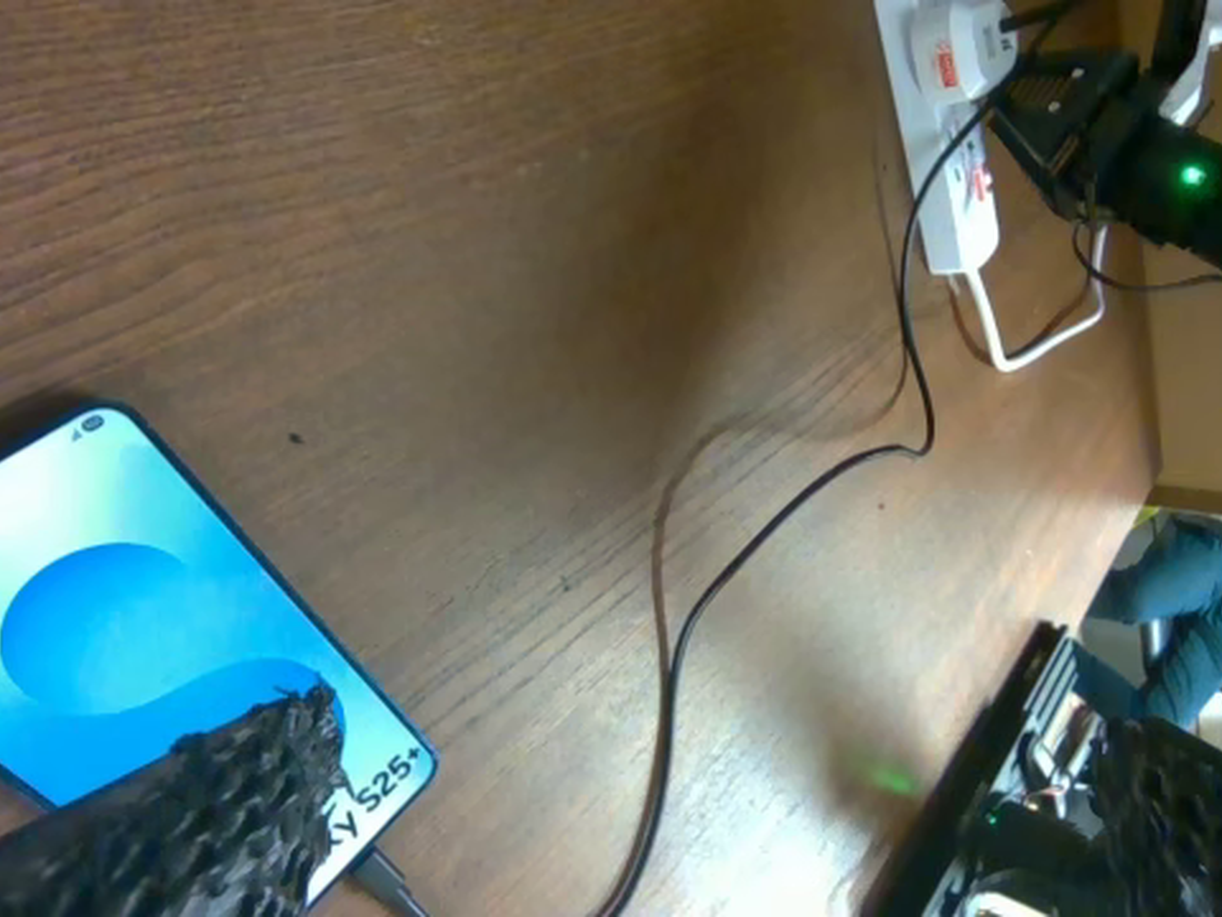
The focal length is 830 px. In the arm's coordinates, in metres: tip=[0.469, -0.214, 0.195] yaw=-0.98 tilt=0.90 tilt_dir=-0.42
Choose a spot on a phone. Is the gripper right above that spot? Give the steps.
Phone: pixel (115, 625)
Going straight down, the gripper lands at: (218, 565)
Error right in the picture ≈ -0.023 m
Error up in the picture ≈ -0.013 m
Picture right, in the arm's axes = (cos(yaw), sin(yaw)) = (cos(-0.98), sin(-0.98)) = (0.557, -0.830)
Picture up, in the arm's axes = (-sin(yaw), cos(yaw)) = (0.830, 0.557)
Move = error right · picture right + error up · picture up = -0.023 · (0.557, -0.830) + (-0.013) · (0.830, 0.557) = (-0.024, 0.012) m
Goal = tip + move = (0.469, -0.214) + (-0.024, 0.012) = (0.445, -0.202) m
Length of the move = √((-0.024)² + 0.012²) = 0.027 m
Lined up (within 0.02 m)? 0.027 ≥ 0.02, so no
